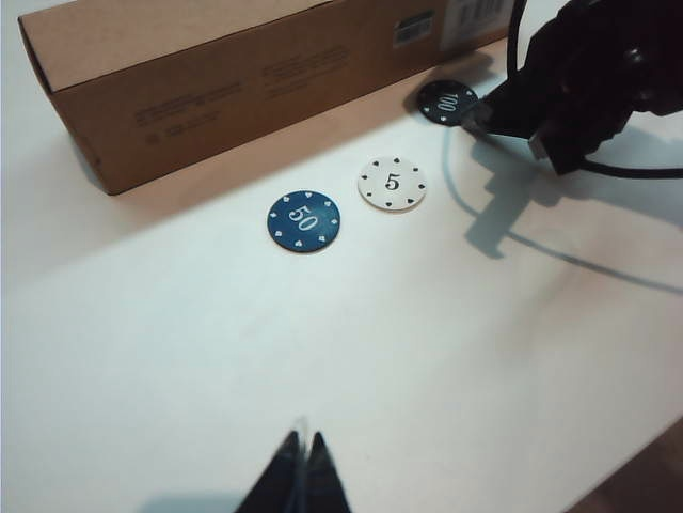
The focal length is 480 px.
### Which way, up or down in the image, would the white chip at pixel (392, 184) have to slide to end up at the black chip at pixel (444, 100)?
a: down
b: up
b

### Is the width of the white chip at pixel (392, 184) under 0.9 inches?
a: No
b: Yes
a

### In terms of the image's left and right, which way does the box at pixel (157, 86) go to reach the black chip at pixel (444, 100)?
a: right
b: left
a

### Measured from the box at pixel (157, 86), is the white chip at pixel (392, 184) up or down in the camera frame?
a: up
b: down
b

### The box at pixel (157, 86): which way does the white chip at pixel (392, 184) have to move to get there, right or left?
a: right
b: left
b

